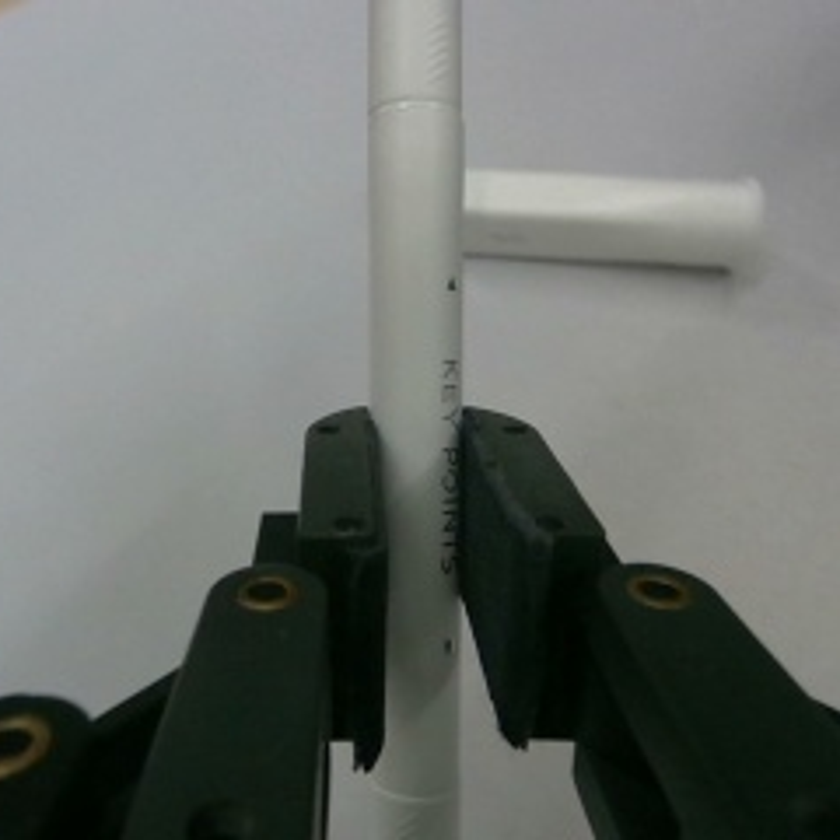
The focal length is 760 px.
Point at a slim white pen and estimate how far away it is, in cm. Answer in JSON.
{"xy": [428, 463], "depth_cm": 9.5}
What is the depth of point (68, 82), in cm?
30.5
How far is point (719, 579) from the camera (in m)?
0.18
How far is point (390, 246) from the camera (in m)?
0.09
